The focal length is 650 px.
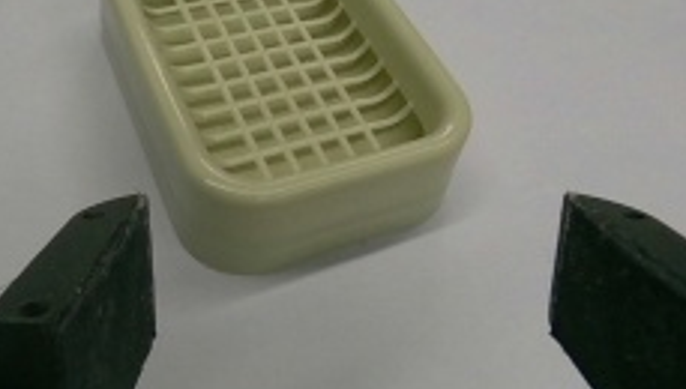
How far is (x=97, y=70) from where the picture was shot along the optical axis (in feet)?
0.702

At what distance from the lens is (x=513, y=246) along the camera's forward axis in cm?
20.1

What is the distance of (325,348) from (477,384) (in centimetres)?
4.1

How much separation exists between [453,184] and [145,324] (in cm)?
13.7

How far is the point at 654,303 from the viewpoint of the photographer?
0.081 meters

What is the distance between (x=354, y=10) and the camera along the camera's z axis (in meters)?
0.217

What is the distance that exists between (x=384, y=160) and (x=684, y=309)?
3.99 inches

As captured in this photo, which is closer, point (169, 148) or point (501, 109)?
point (169, 148)

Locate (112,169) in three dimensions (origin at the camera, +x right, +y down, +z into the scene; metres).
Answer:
(-0.070, -0.008, 0.191)

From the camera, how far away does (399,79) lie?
20.1cm

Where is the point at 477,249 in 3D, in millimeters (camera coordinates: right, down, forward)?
(40, 17, 198)

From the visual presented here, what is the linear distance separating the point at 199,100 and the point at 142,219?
0.108 m

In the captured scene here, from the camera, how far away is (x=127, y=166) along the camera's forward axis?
0.632 ft

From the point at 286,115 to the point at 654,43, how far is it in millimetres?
167

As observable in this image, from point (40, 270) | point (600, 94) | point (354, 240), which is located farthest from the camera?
point (600, 94)

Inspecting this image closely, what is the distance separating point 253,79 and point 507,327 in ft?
0.343

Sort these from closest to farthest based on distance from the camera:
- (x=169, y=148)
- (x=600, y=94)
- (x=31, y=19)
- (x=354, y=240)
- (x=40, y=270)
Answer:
1. (x=40, y=270)
2. (x=169, y=148)
3. (x=354, y=240)
4. (x=31, y=19)
5. (x=600, y=94)

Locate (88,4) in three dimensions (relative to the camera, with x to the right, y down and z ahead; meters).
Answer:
(-0.094, -0.070, 0.233)

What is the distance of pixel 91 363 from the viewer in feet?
0.238

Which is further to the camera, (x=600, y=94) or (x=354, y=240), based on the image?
(x=600, y=94)

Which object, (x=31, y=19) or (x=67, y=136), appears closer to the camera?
(x=67, y=136)

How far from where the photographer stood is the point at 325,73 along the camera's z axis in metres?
0.210

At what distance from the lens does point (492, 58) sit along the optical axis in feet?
0.831
